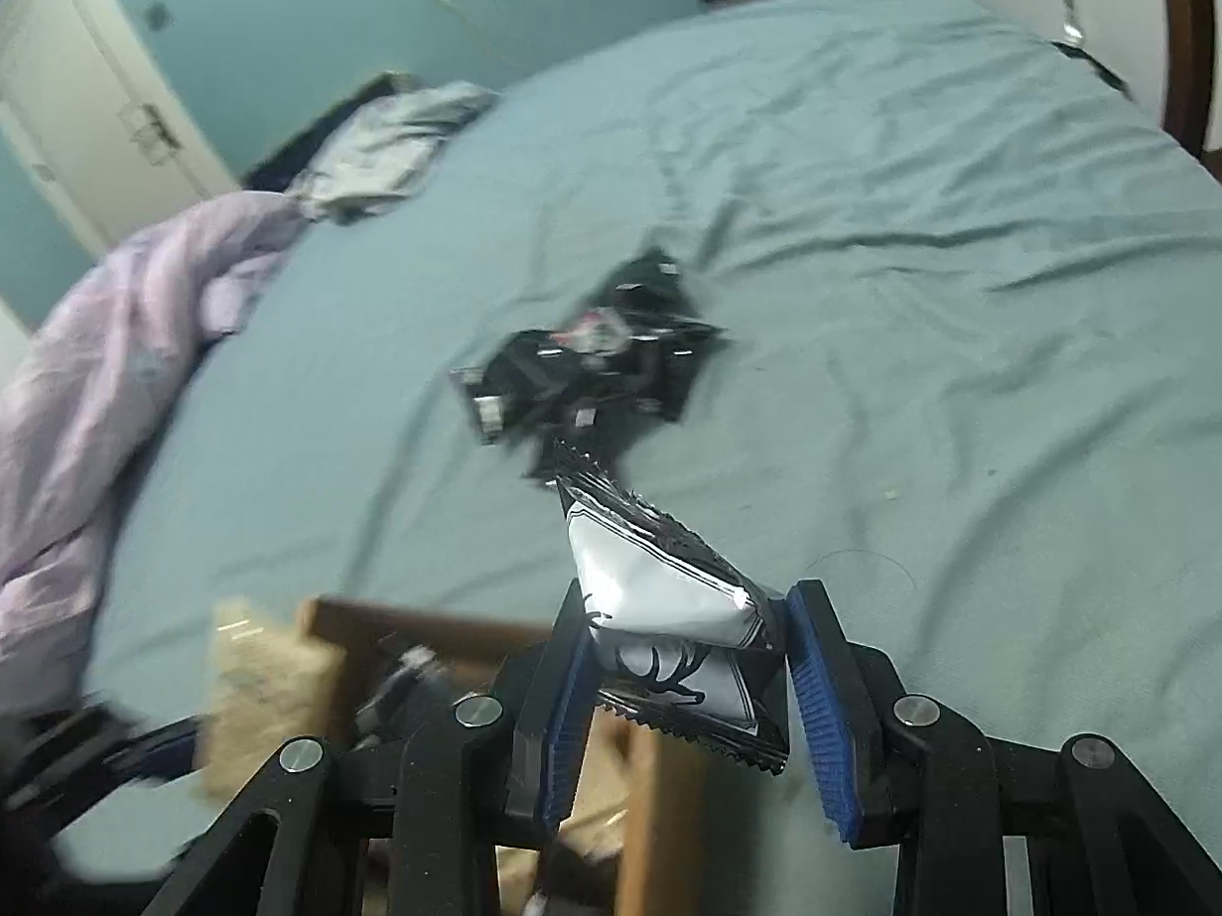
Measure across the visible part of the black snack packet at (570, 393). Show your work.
Physical size ≈ 13.9 cm
Endpoints: (494, 442), (693, 315)
Apparent size = √((693 - 494)² + (442 - 315)²) = 236 px
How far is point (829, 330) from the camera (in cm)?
33.1
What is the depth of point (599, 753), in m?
0.21
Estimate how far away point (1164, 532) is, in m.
0.21
